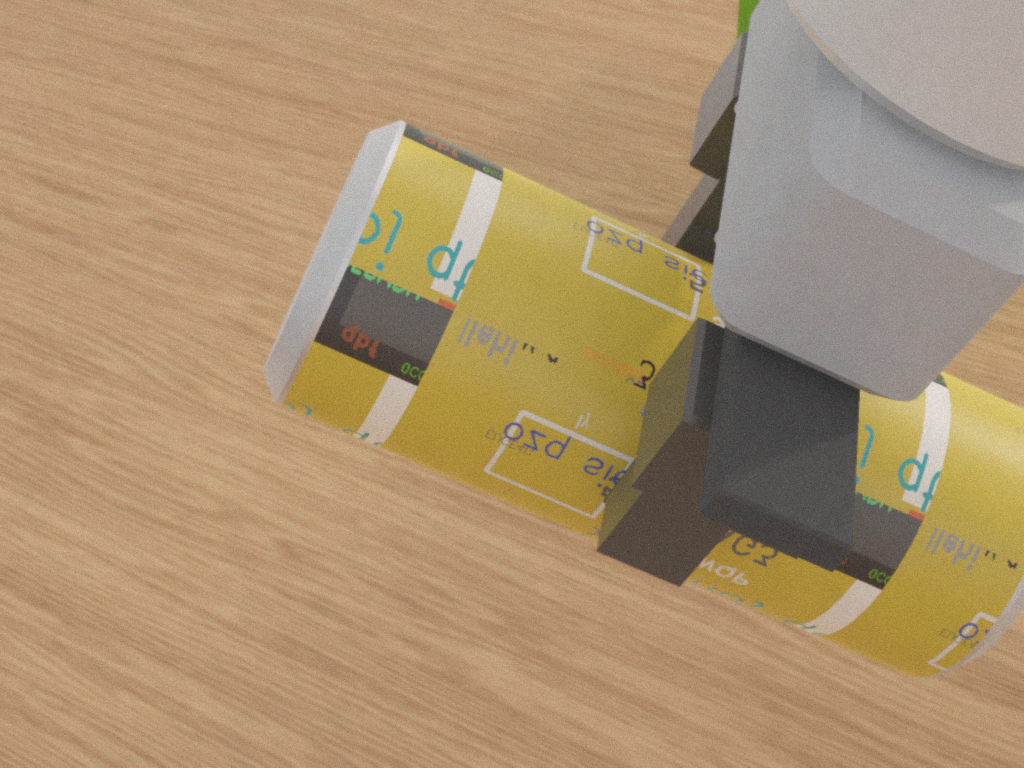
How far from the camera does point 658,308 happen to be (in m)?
0.27

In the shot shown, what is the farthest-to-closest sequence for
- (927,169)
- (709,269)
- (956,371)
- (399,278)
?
(956,371)
(709,269)
(399,278)
(927,169)

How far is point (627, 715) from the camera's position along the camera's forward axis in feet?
5.23

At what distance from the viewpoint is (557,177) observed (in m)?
2.49

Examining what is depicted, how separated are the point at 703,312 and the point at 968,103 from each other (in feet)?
0.25

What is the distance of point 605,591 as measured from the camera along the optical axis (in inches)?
68.43

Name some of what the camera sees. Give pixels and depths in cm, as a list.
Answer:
- can [555,370]: 26.2 cm

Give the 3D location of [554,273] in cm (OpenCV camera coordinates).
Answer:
(0.7, -1.8, 26.4)

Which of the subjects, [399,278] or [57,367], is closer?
[399,278]

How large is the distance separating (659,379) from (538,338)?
0.03 meters

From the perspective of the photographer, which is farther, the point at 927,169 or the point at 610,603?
the point at 610,603

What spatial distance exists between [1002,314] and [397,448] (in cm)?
199.1

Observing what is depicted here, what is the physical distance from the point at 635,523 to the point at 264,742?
1384 millimetres

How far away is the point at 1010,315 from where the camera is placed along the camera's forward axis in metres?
2.15

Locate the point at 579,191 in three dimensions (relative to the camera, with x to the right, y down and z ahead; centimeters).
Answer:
(10.1, -28.8, 245.1)

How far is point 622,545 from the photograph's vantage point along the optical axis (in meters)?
0.26

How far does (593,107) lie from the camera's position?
2681mm

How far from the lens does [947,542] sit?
0.27m
